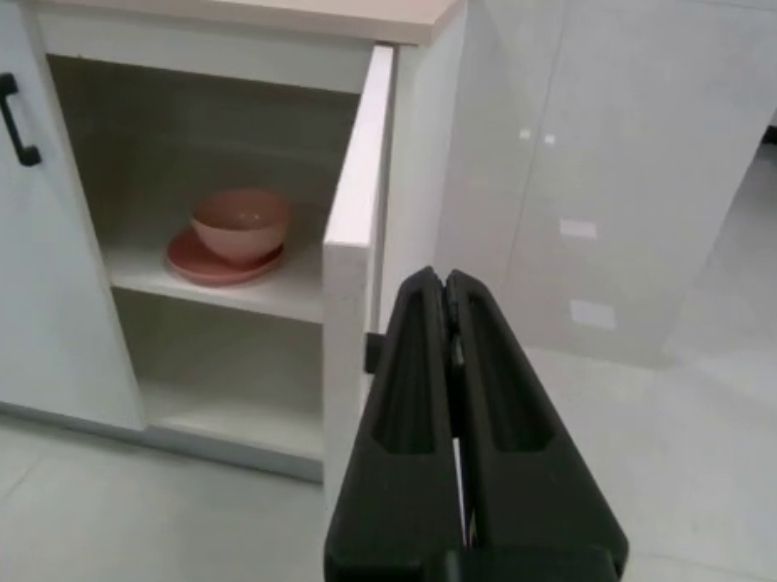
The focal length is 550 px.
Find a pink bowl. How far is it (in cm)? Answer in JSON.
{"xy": [242, 217], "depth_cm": 86.1}
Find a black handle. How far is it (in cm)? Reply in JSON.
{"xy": [2, 83], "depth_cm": 59.3}
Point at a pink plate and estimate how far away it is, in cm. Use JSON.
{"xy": [193, 260], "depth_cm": 80.2}
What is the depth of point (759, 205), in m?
2.048
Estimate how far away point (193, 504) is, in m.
0.944
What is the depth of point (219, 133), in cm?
113.7
